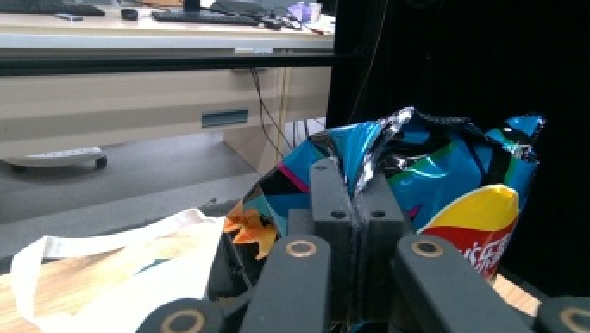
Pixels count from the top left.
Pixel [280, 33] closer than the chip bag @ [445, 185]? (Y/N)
N

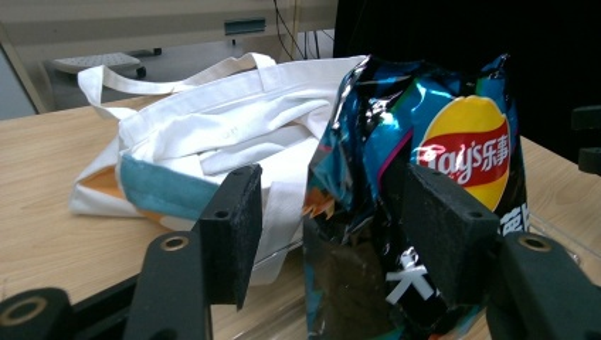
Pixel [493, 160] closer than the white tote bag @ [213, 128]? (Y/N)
Y

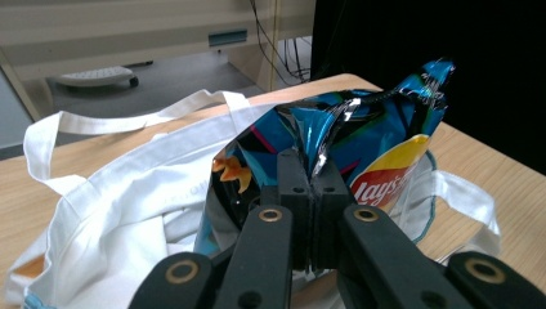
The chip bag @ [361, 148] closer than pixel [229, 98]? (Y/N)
Y

